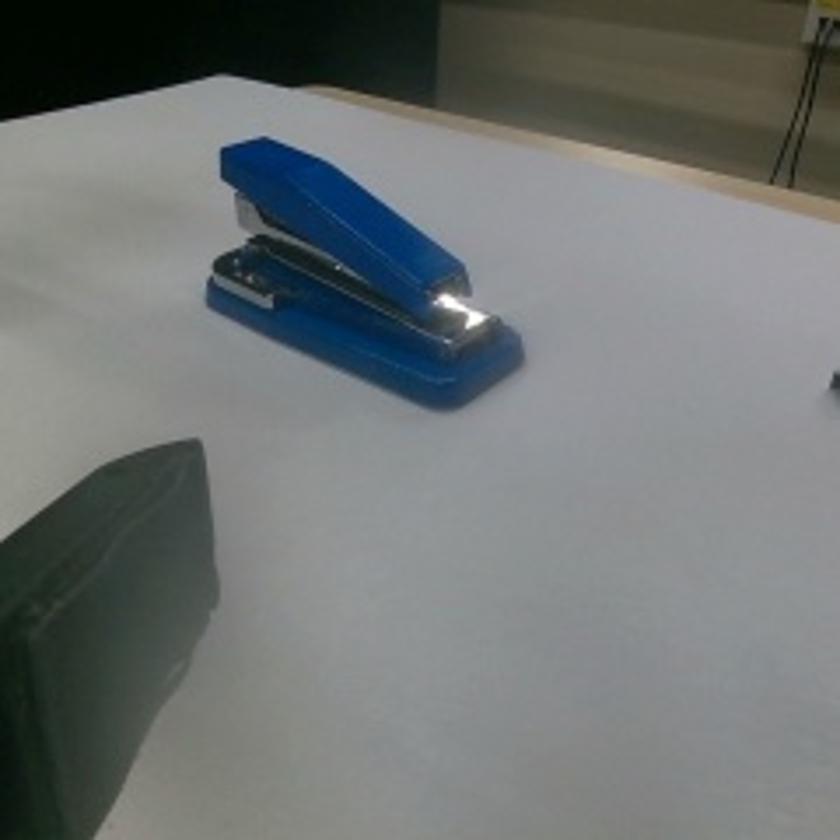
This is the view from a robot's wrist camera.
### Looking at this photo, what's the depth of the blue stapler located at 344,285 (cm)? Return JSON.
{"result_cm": 27.8}

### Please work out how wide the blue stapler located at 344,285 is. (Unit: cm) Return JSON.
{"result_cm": 5.7}

